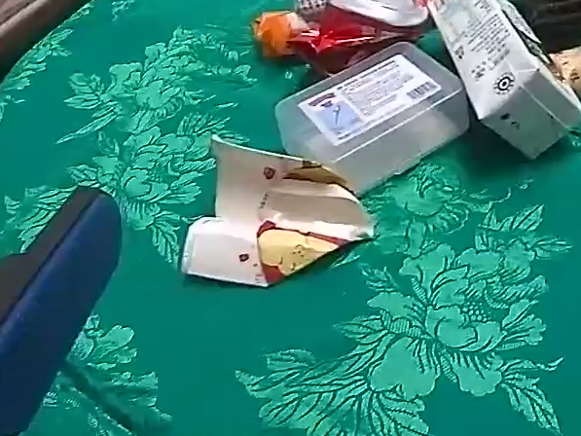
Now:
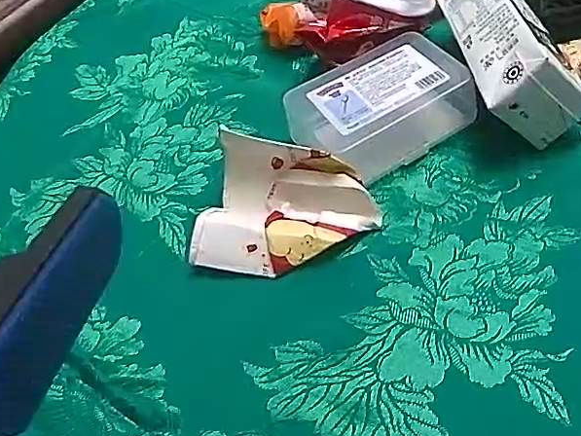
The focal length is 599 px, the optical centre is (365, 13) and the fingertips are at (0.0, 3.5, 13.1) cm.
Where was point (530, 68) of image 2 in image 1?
[522, 79]
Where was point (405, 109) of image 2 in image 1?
[396, 119]
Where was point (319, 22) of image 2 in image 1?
[312, 32]
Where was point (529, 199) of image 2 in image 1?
[521, 209]
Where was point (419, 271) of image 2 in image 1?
[410, 280]
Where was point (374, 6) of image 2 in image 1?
[366, 16]
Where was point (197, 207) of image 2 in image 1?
[189, 217]
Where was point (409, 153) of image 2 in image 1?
[400, 163]
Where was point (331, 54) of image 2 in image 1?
[323, 64]
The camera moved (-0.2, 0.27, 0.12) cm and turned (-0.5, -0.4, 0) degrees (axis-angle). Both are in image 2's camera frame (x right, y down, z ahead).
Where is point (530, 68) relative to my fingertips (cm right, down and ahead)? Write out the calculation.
Match in image 1: (522, 79)
Lens distortion: small
With the camera's turn undone = (522, 79) rotated by (0.5, 0.4, 0) degrees = (526, 74)
Shift in y = 74 - 68 = 6 px, too small to triangulate
Estimated depth: about 27.0 cm
Right of the camera: about 7.7 cm
Down from the camera: about 2.5 cm
From the fingertips = (right, down, depth) - fingertips = (7.7, 2.5, 27.0) - (0.0, 3.5, 13.1) = (7.7, -1.0, 13.9) cm
Is that point where the fingertips would close? no
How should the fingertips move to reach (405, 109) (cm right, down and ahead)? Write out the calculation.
Match in image 1: (396, 119)
Lens distortion: small
With the camera's turn undone = (396, 119) rotated by (0.5, 0.4, 0) degrees = (400, 114)
Shift in x = 400 - 405 = -5 px, too small to triangulate
Estimated depth: about 29.4 cm
Right of the camera = (x - centre x) * depth / focal length = (405 - 365) * 29.4 / 599 = 2.0 cm
Down from the camera = (y - centre y) * depth / focal length = (109 - 13) * 29.4 / 599 = 4.7 cm
From the fingertips = (right, down, depth) - fingertips = (2.0, 4.7, 29.4) - (0.0, 3.5, 13.1) = (2.0, 1.2, 16.3) cm
Is that point where the fingertips would close? no
